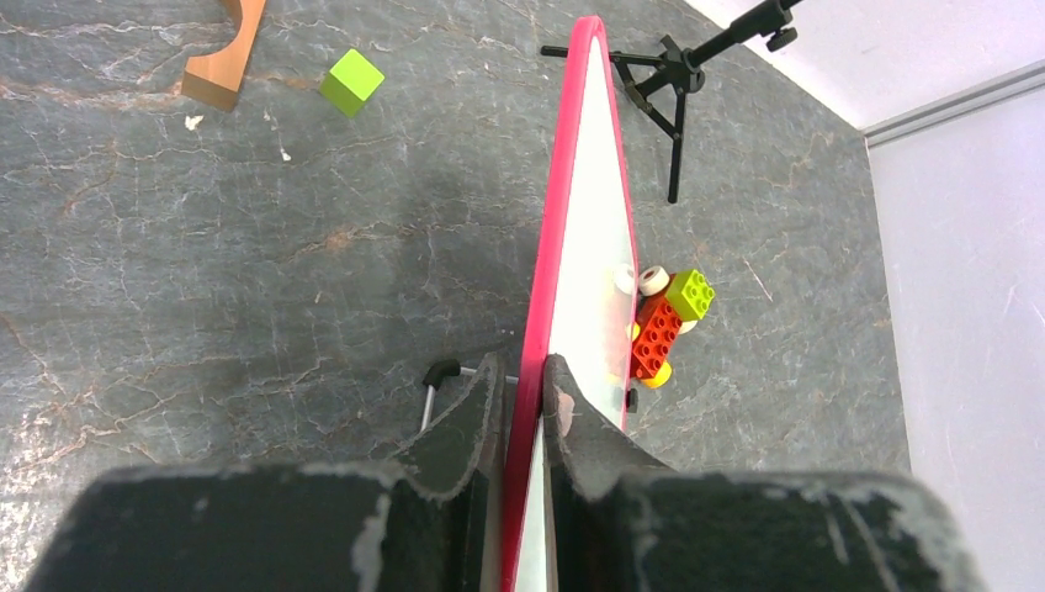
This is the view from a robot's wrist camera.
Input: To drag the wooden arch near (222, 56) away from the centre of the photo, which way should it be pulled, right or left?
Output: Left.
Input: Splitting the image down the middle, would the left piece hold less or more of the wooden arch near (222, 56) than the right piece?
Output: More.
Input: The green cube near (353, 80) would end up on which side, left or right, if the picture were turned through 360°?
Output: Left.
